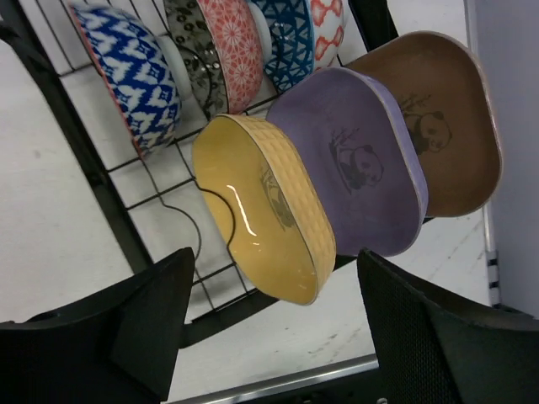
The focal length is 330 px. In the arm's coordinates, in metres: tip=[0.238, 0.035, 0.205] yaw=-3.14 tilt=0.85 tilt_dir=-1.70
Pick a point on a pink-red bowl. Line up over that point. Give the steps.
Pink-red bowl: at (237, 50)
Going straight down, the gripper lands at: (250, 222)
Error right in the picture ≈ -0.014 m
Error up in the picture ≈ 0.118 m
Picture right, in the arm's axes = (cos(yaw), sin(yaw)) = (cos(-3.14), sin(-3.14)) = (-1.000, -0.002)
Picture up, in the arm's axes = (-sin(yaw), cos(yaw)) = (0.002, -1.000)
Move = error right * picture right + error up * picture up = -0.014 * (-1.000, -0.002) + 0.118 * (0.002, -1.000) = (0.014, -0.118) m
New position = tip + move = (0.238, 0.035) + (0.014, -0.118) = (0.252, -0.083) m
Distance to move = sqrt(0.014^2 + (-0.118)^2) = 0.119 m
Lined up to begin with (within 0.02 m)? 0.119 >= 0.02, so no
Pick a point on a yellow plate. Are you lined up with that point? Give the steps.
Yellow plate: at (262, 228)
Going straight down, the gripper lands at: (250, 222)
Error right in the picture ≈ 0.010 m
Error up in the picture ≈ -0.006 m
Picture right, in the arm's axes = (cos(yaw), sin(yaw)) = (cos(-3.14), sin(-3.14)) = (-1.000, -0.002)
Picture up, in the arm's axes = (-sin(yaw), cos(yaw)) = (0.002, -1.000)
Move = error right * picture right + error up * picture up = 0.010 * (-1.000, -0.002) + (-0.006) * (0.002, -1.000) = (-0.010, 0.006) m
New position = tip + move = (0.238, 0.035) + (-0.010, 0.006) = (0.228, 0.041) m
Distance to move = sqrt((-0.010)^2 + 0.006^2) = 0.012 m
Lined up (within 0.02 m)? 0.012 < 0.02, so yes
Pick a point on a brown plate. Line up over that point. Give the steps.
Brown plate: at (446, 126)
Going straight down, the gripper lands at: (250, 222)
Error right in the picture ≈ 0.153 m
Error up in the picture ≈ 0.079 m
Picture right, in the arm's axes = (cos(yaw), sin(yaw)) = (cos(-3.14), sin(-3.14)) = (-1.000, -0.002)
Picture up, in the arm's axes = (-sin(yaw), cos(yaw)) = (0.002, -1.000)
Move = error right * picture right + error up * picture up = 0.153 * (-1.000, -0.002) + 0.079 * (0.002, -1.000) = (-0.153, -0.079) m
New position = tip + move = (0.238, 0.035) + (-0.153, -0.079) = (0.085, -0.044) m
Distance to move = sqrt((-0.153)^2 + (-0.079)^2) = 0.172 m
Lined up to begin with (within 0.02 m)? 0.172 >= 0.02, so no
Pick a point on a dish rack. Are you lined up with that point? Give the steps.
Dish rack: at (110, 194)
Going straight down, the gripper lands at: (250, 222)
Error right in the picture ≈ -0.116 m
Error up in the picture ≈ 0.024 m
Picture right, in the arm's axes = (cos(yaw), sin(yaw)) = (cos(-3.14), sin(-3.14)) = (-1.000, -0.002)
Picture up, in the arm's axes = (-sin(yaw), cos(yaw)) = (0.002, -1.000)
Move = error right * picture right + error up * picture up = -0.116 * (-1.000, -0.002) + 0.024 * (0.002, -1.000) = (0.116, -0.024) m
New position = tip + move = (0.238, 0.035) + (0.116, -0.024) = (0.354, 0.011) m
Distance to move = sqrt(0.116^2 + (-0.024)^2) = 0.118 m
Lined up (within 0.02 m)? 0.118 >= 0.02, so no
